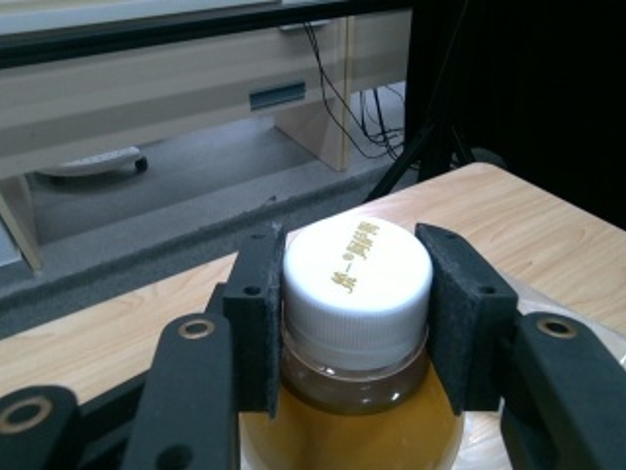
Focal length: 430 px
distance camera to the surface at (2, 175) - 1.2 m
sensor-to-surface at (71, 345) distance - 0.4 m
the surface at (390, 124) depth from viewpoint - 1.9 m
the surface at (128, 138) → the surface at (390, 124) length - 1.1 m
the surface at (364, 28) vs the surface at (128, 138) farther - the surface at (364, 28)
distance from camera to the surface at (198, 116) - 1.4 m
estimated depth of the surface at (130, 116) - 1.3 m
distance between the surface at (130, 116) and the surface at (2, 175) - 0.4 m
